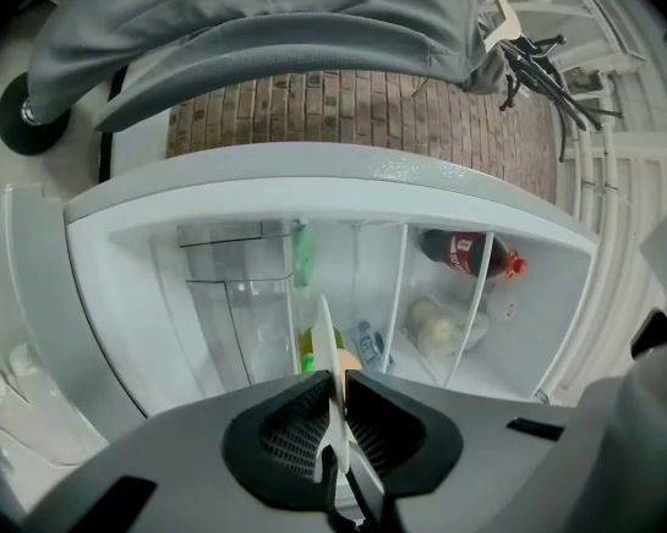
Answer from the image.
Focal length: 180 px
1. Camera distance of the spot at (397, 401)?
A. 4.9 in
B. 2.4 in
B
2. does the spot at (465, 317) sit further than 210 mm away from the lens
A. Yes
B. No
A
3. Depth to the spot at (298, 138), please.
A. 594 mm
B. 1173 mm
A
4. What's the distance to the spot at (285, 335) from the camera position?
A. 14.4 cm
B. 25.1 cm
B
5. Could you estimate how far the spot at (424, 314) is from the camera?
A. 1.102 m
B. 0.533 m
B
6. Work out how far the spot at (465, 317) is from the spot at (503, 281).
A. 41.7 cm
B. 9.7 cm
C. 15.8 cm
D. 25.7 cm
C
